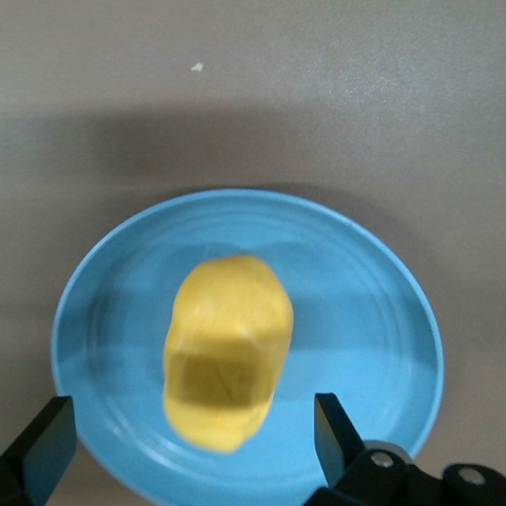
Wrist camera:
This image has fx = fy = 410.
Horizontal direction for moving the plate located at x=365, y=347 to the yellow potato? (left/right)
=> Left.
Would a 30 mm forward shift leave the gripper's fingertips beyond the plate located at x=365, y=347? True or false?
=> False.
